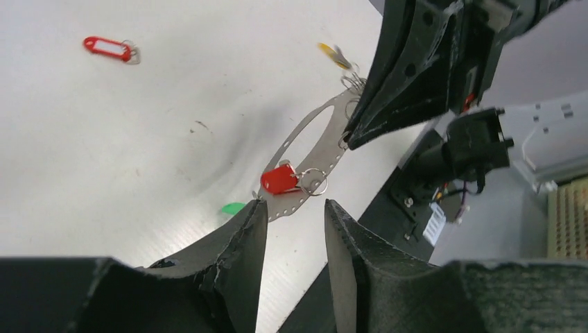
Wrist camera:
Can you confirm the jaws are lined up with the red-tagged key at column 278, row 180 to within 3.9 cm? Write 1 for yes and 0 for no. Answer: 0
How far ahead of your fingertips is the red-tagged key at column 278, row 180, counting only the way the gripper faces? Give it in cm. Tell me briefly. Answer: 8.1 cm along the approach axis.
